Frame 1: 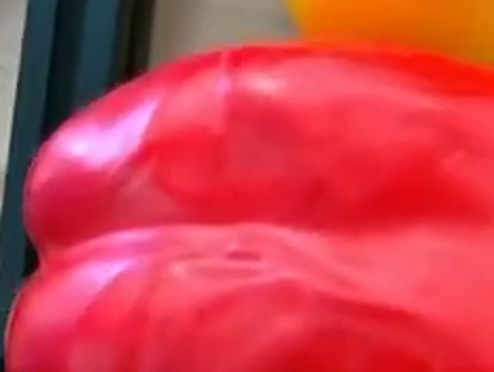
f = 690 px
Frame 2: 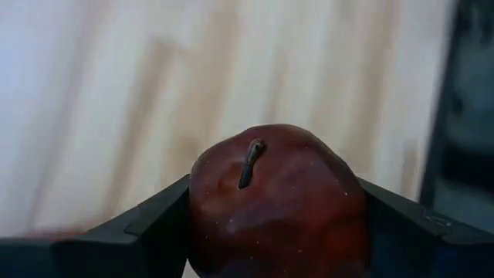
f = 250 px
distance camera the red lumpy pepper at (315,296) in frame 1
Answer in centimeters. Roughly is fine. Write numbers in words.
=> Seven centimetres
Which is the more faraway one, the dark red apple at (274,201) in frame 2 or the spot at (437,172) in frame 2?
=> The spot at (437,172) in frame 2
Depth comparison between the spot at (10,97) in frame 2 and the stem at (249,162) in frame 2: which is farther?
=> The spot at (10,97) in frame 2
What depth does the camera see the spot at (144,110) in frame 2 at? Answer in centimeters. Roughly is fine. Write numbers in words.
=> Twenty-five centimetres
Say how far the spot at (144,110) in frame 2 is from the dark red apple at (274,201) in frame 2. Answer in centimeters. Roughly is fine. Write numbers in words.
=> Twenty-one centimetres
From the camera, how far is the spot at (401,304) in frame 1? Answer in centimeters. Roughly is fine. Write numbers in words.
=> Seven centimetres
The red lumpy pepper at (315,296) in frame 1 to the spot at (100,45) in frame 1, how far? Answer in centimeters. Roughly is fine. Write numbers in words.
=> Nine centimetres
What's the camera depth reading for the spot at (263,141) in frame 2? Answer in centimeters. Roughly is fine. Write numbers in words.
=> Eight centimetres
